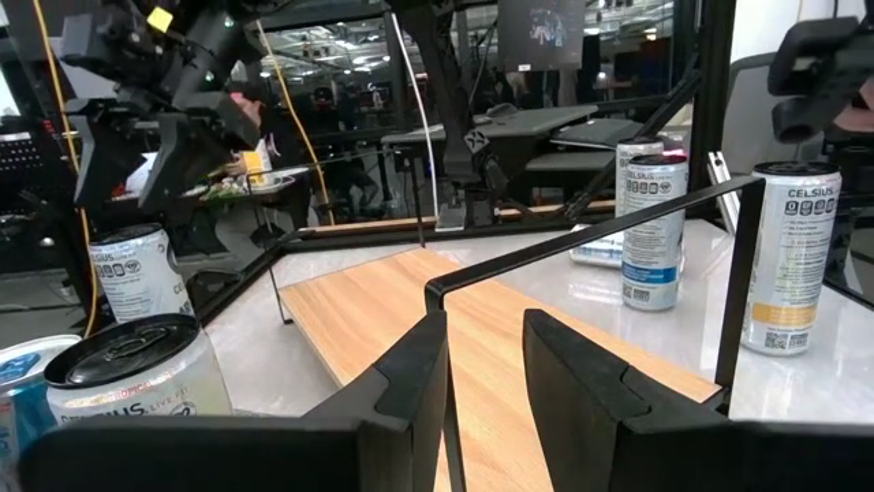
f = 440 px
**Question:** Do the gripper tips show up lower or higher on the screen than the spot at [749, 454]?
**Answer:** Higher

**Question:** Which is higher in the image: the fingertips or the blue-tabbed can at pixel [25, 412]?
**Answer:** The fingertips

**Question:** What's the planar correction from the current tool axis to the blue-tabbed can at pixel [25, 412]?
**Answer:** 20 cm to the left; 8 cm down

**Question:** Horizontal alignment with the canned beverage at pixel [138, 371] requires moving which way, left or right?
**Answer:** Left

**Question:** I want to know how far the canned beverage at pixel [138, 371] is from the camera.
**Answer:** 16 cm

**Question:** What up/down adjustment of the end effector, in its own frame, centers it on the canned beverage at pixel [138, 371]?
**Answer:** 4 cm down

